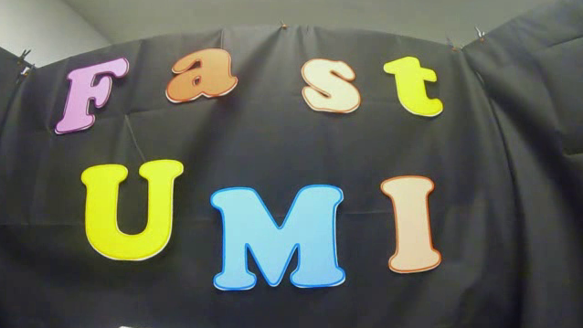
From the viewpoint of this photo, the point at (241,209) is 0.720 meters away.
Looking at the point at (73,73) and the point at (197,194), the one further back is the point at (73,73).
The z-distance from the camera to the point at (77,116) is 0.778 meters.
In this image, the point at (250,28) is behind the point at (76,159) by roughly 0.235 meters.
